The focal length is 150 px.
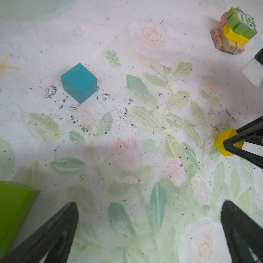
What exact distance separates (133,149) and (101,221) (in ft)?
0.289

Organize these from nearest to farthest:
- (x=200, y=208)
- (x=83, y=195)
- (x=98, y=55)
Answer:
(x=83, y=195) < (x=200, y=208) < (x=98, y=55)

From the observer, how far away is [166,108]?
24.7cm

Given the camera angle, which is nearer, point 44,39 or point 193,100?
point 44,39

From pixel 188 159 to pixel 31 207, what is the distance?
0.204 metres

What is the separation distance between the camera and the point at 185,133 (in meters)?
0.242

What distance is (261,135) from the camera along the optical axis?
0.163m

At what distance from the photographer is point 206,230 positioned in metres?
0.204

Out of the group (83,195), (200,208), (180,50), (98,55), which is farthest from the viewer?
(180,50)

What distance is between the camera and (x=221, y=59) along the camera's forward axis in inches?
12.88

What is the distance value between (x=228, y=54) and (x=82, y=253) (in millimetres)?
460

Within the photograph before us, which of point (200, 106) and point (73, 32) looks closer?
point (73, 32)

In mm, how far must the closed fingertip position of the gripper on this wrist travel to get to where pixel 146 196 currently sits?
110

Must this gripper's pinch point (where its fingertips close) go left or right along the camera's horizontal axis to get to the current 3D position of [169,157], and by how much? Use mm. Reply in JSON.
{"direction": "right", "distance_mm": 47}

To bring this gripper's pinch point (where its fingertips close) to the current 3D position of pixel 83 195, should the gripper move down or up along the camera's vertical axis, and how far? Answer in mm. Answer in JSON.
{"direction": "down", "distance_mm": 22}

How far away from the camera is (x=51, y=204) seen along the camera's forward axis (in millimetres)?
176

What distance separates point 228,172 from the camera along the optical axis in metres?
0.241

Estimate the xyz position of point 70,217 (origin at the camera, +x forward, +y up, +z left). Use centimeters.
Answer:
(9.3, -4.6, 3.4)

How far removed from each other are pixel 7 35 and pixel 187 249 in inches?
14.16

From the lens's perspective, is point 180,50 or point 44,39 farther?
point 180,50

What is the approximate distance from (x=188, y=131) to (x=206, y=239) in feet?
0.489

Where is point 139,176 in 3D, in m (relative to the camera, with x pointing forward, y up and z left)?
(0.205, -0.058, -0.012)

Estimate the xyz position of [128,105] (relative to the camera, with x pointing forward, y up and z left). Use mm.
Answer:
(232, 38, 4)

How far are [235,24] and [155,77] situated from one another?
0.734 feet

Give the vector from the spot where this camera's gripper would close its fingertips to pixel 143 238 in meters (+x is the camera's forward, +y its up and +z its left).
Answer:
(0.090, -0.075, -0.004)

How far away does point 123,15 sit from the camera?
0.285m

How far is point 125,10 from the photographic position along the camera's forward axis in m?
0.290
